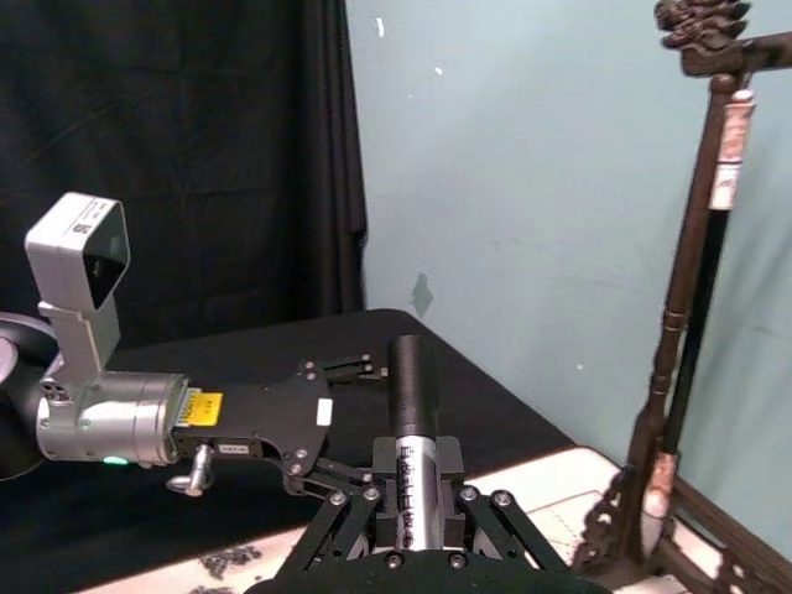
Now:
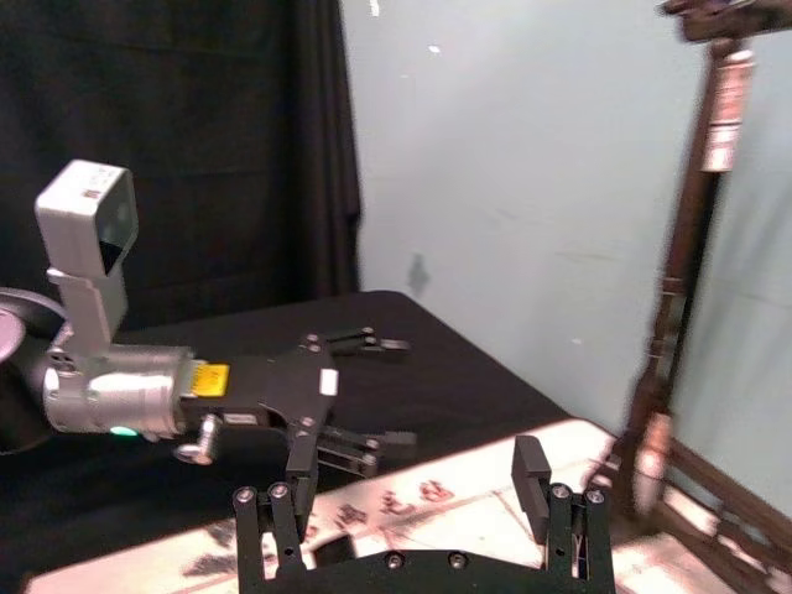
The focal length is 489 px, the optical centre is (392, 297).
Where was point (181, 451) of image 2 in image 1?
[172, 482]
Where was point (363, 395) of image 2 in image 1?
[362, 419]
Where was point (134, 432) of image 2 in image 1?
[125, 461]
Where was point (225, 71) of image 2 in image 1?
[232, 90]
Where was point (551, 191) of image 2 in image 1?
[554, 215]
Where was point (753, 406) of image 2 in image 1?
[761, 442]
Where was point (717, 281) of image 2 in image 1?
[722, 312]
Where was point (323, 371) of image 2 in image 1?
[319, 401]
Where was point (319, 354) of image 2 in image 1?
[316, 382]
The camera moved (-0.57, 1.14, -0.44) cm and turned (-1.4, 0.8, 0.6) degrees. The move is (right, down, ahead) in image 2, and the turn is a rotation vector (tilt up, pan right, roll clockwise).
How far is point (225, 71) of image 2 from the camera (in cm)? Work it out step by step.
Match in image 1: (232, 90)
Lens distortion: small
With the camera's turn undone = (232, 90) rotated by (1.4, -0.8, -0.6) degrees = (220, 76)
Parallax in x = 220 - 225 = -5 px, too small to triangulate
Estimated depth ≈ 77.9 cm
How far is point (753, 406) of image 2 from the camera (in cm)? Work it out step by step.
Match in image 1: (761, 442)
Lens distortion: small
With the camera's turn undone = (761, 442) rotated by (1.4, -0.8, -0.6) degrees = (749, 424)
Parallax in y = 424 - 406 = 18 px
Pixels from centre = 424 - 297 = 127 px
Depth = (focal length * move down - pixels from centre * move ahead) / parallax = (489 * 1.14 - 127 * (-0.44)) / 18 = (557.46 - (-55.88)) / 18 = 613.34 / 18 = 34.1 cm
